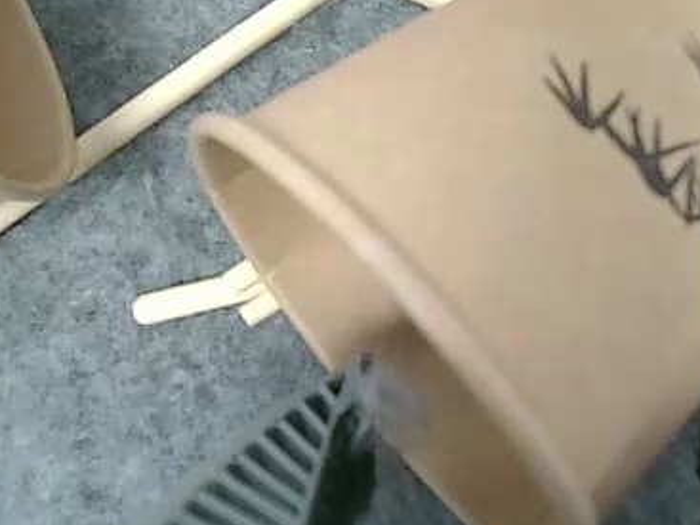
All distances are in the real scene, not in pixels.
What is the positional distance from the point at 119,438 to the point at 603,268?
10.3 cm

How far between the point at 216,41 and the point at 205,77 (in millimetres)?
10

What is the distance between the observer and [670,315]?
0.08 meters

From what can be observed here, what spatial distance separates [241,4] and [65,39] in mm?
35

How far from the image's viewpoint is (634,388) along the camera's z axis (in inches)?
3.23

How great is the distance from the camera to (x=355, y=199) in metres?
0.08

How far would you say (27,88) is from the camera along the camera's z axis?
0.513ft

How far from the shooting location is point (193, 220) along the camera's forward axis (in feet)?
0.54

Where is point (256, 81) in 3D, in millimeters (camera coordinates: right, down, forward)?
(-18, -36, 171)

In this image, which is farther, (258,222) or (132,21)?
(132,21)

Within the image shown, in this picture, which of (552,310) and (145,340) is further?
(145,340)

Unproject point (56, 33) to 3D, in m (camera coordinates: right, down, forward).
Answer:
(-0.057, -0.045, 0.175)

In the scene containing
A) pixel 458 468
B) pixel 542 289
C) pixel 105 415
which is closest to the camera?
pixel 542 289

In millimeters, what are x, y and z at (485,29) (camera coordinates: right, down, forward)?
(14, -25, 89)

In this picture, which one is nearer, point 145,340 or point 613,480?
point 613,480

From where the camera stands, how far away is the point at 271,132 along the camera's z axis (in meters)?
0.08

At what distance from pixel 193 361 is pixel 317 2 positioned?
73 millimetres

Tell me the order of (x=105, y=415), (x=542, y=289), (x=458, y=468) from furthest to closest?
(x=105, y=415) > (x=458, y=468) > (x=542, y=289)

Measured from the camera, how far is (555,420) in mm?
77

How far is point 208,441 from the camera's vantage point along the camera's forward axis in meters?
0.15

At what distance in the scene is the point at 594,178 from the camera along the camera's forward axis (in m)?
0.08
